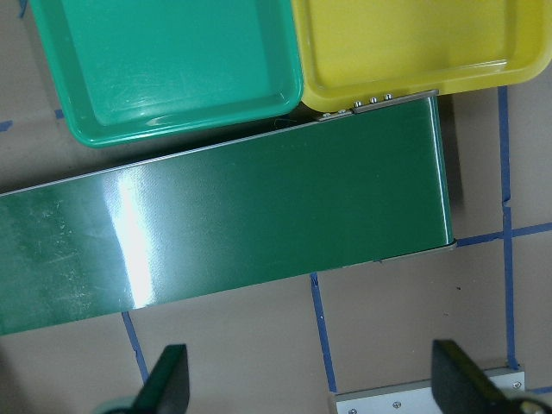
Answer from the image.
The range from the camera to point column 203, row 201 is 40.0 centimetres.
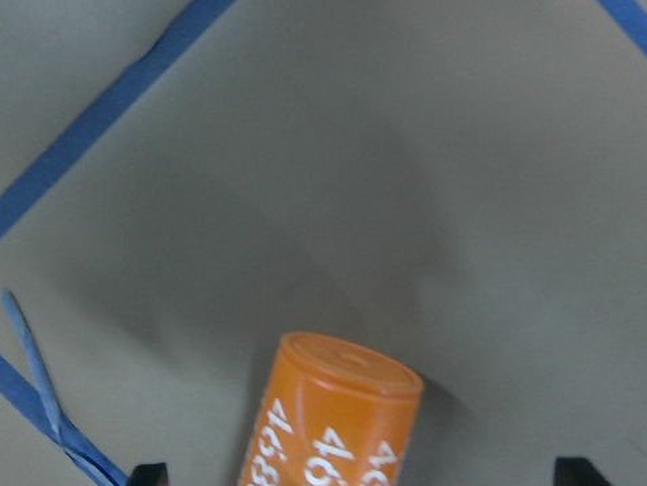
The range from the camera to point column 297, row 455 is 17.7 centimetres.
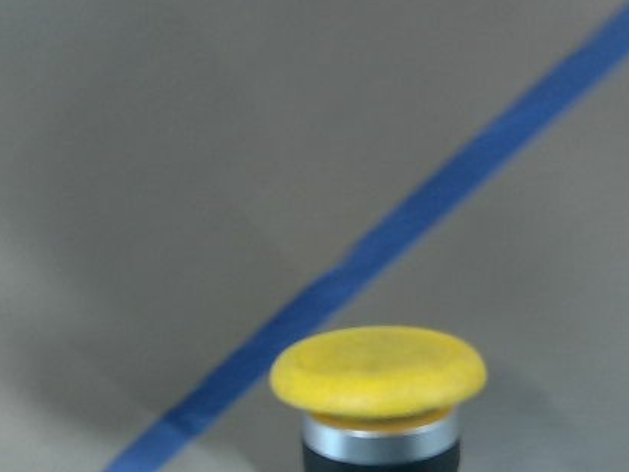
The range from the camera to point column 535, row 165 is 17.2 centimetres.
